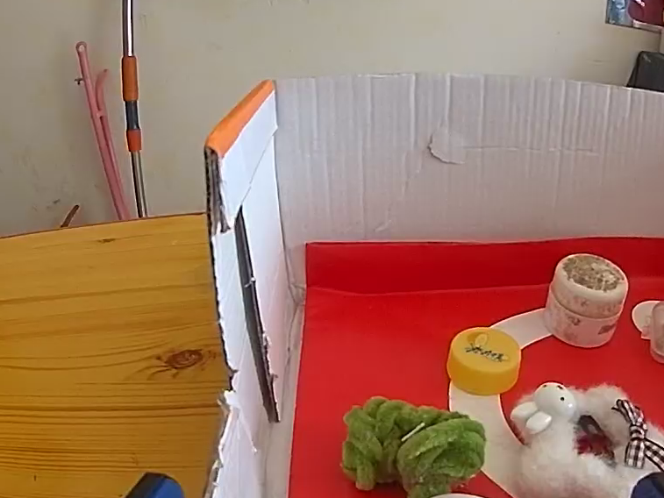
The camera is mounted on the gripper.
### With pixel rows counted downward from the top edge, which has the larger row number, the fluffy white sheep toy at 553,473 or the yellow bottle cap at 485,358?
the fluffy white sheep toy

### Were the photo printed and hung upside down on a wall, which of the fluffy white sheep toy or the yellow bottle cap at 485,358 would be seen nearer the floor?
the yellow bottle cap

